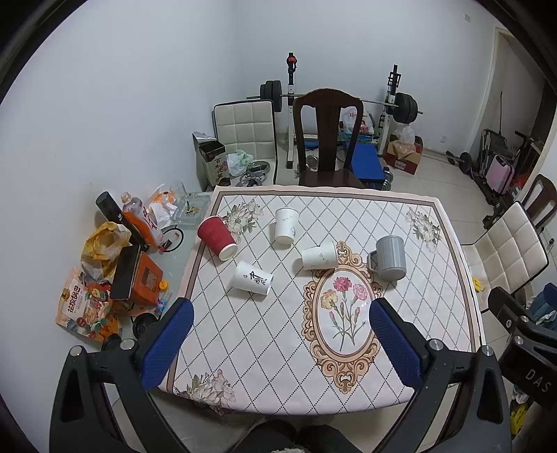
What's the physical length of the red ribbed paper cup at [218, 237]? No need to be exact. Answer: 13 cm
What does the red ribbed paper cup at [218, 237] measure across? No need to be exact. Answer: 8 cm
Which of these is closer to the viewer: the plain white paper cup at [285, 225] or the white diamond-patterned cloth? Answer: the white diamond-patterned cloth
Along the viewing direction, how far away is the red ribbed paper cup at [218, 237]? No need to be exact. Answer: 56 cm
